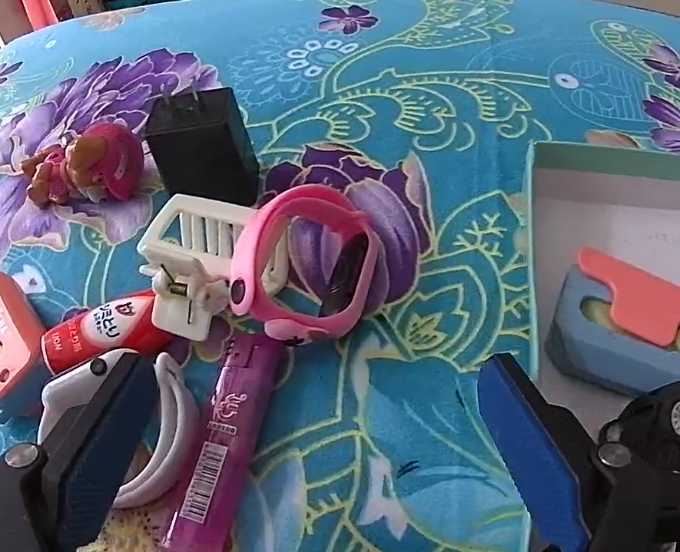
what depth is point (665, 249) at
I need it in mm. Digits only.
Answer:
169
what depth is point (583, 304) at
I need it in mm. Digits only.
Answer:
144
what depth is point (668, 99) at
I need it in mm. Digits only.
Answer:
225
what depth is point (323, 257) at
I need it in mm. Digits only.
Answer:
194
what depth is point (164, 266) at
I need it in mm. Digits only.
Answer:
148
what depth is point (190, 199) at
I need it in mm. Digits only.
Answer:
179
